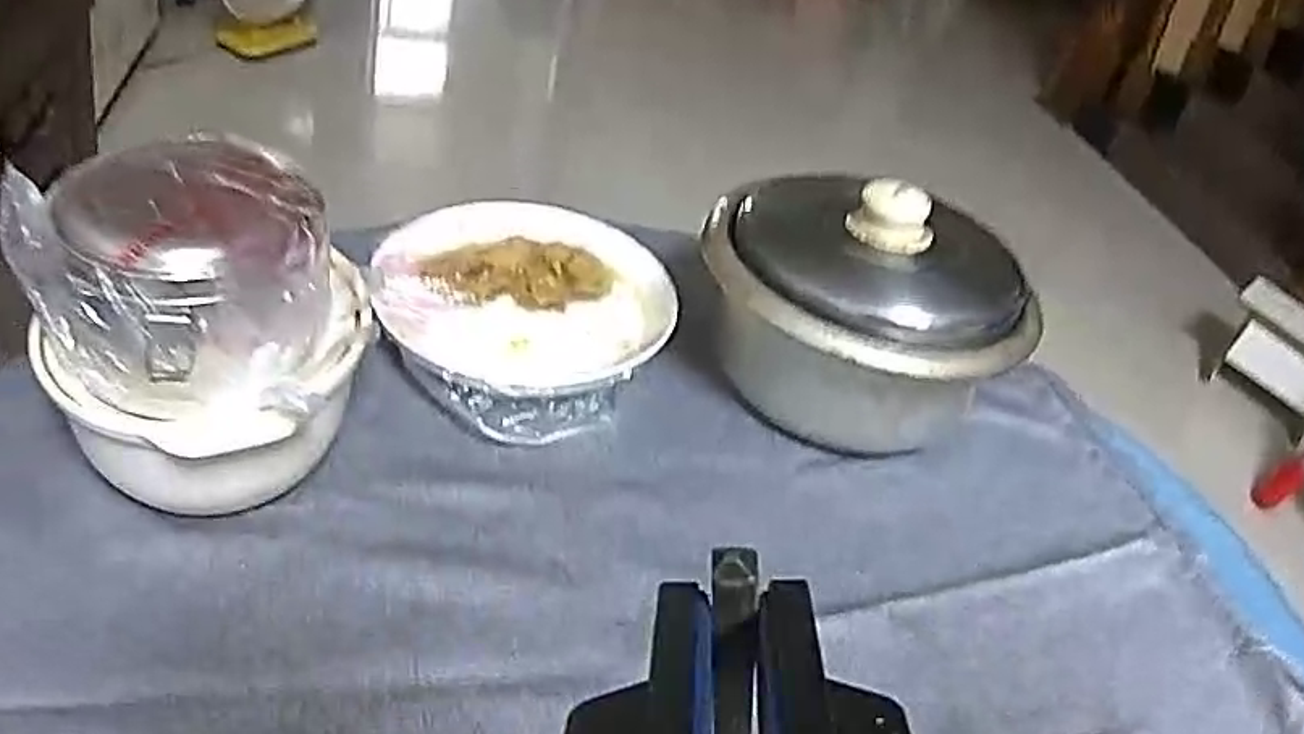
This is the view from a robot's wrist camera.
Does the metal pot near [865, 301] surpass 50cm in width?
nope
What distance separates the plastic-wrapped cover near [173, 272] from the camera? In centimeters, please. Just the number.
38.4
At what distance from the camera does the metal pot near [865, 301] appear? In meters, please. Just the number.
0.560
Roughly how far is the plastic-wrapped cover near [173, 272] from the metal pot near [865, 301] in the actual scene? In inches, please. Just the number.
14.4
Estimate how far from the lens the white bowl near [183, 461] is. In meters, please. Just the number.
0.414
